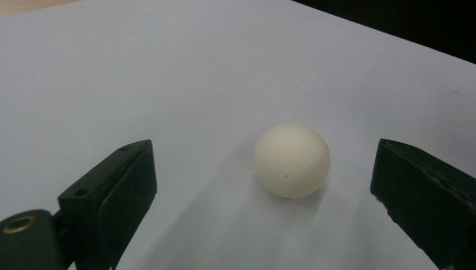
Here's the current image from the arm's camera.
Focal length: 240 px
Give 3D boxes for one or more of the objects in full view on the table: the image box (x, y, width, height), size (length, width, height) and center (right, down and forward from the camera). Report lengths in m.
- white ball: [255, 124, 75, 74]; [0.037, 0.028, 0.040]; [0.026, 0.019, 0.130] m

